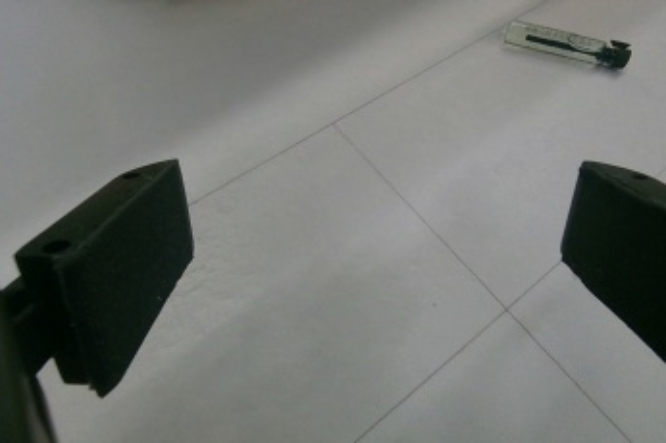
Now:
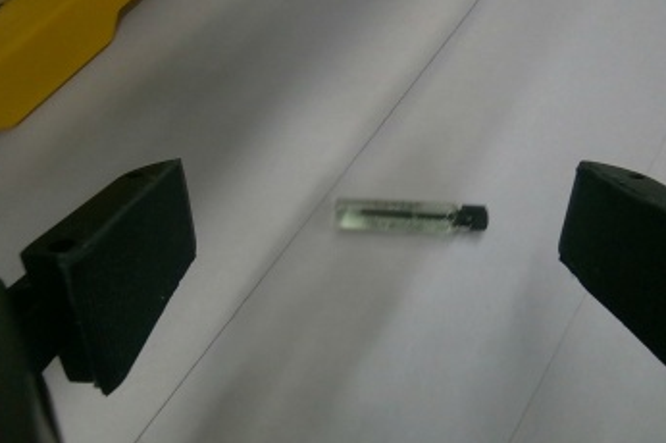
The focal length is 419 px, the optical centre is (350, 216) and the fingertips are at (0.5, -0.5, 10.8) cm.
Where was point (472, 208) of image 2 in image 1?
[618, 48]
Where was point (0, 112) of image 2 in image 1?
out of view
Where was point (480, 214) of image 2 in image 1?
[625, 52]
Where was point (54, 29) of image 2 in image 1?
out of view
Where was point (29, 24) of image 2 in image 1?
out of view
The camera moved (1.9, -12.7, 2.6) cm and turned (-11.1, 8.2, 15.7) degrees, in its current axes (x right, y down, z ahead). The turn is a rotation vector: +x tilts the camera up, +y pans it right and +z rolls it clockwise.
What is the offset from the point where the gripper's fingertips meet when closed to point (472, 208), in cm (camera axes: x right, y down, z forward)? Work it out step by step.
In image 1: (618, 48)
Lens distortion: small
Without the rotation = (618, 48) rotated by (11.1, -8.2, -15.7) degrees = (499, -102)
Parallax in y = -102 - 208 = -310 px
Pixels from centre = -102 - 216 = -318 px
Depth = (focal length * move down - pixels from centre * move ahead) / parallax = (419 * (-12.7) - (-318) * 2.6) / (-310) = (-5321.3 - (-826.8)) / (-310) = -4494.5 / (-310) = 14.5 cm
Right of the camera = (x - centre x) * depth / focal length = (472 - 350) * 14.5 / 419 = 4.2 cm
Down from the camera = (y - centre y) * depth / focal length = (208 - 216) * 14.5 / 419 = -0.3 cm
From the fingertips = (right, down, depth) - fingertips = (4.2, -0.3, 14.5) - (0.5, -0.5, 10.8) = (3.7, 0.2, 3.7) cm
Between the fingers? no
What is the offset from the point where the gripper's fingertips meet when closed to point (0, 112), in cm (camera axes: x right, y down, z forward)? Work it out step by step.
In image 1: out of view, so can't triangulate
Depth: about 14.2 cm
Right of the camera = (x - centre x) * depth / focal length = (0 - 350) * 14.2 / 419 = -11.9 cm
Down from the camera = (y - centre y) * depth / focal length = (112 - 216) * 14.2 / 419 = -3.5 cm
From the fingertips = (right, down, depth) - fingertips = (-11.9, -3.5, 14.2) - (0.5, -0.5, 10.8) = (-12.4, -3.0, 3.4) cm
Between the fingers? no
